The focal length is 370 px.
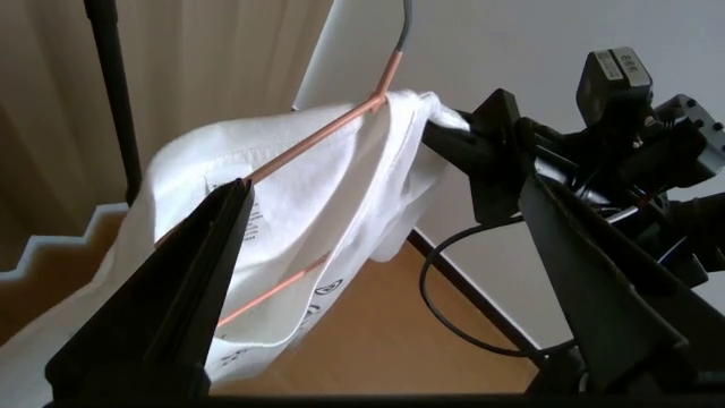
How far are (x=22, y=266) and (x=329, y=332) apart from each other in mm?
1028

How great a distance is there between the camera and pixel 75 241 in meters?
1.24

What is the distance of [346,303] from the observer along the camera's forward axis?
1.50 m

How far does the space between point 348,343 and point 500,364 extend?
2.304ft

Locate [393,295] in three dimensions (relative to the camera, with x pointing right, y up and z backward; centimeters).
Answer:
(14.9, -38.8, -160.4)

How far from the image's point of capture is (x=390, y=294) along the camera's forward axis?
1597mm

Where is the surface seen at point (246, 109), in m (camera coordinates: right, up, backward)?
(-0.451, 0.387, -1.466)

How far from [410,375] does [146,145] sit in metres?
1.26

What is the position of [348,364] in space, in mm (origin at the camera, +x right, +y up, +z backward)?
(-42, -592, -1375)

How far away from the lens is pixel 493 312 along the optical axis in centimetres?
167.3

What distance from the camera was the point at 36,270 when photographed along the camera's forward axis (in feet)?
3.81

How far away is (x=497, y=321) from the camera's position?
168.2 cm

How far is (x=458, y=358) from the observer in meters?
1.55

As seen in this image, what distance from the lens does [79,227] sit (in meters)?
1.26

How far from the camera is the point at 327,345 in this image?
54.59 inches
